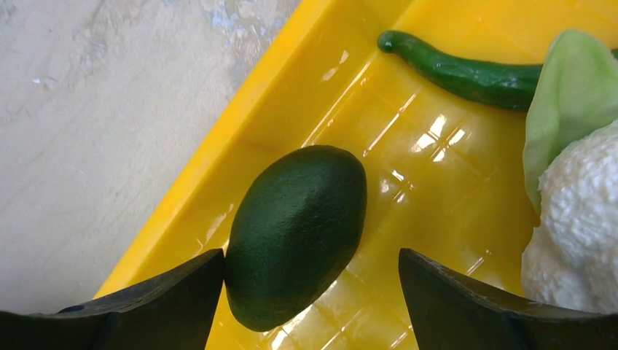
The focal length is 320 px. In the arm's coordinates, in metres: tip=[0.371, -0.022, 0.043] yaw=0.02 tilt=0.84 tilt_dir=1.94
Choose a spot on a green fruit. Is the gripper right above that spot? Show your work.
Green fruit: at (296, 226)
Going straight down, the gripper lands at: (309, 256)
Gap right in the picture ≈ 0.004 m
Gap up in the picture ≈ 0.017 m
Picture right, in the arm's axes = (cos(yaw), sin(yaw)) = (cos(0.02), sin(0.02)) = (1.000, 0.020)
Picture up, in the arm's axes = (-sin(yaw), cos(yaw)) = (-0.020, 1.000)
Move = gap right * picture right + gap up * picture up = 0.004 * (1.000, 0.020) + 0.017 * (-0.020, 1.000) = (0.004, 0.017) m
Target = tip + move = (0.371, -0.022) + (0.004, 0.017) = (0.375, -0.005) m
Distance to move = sqrt(0.004^2 + 0.017^2) = 0.017 m
Lined up (within 0.02 m)? 0.017 < 0.02, so yes
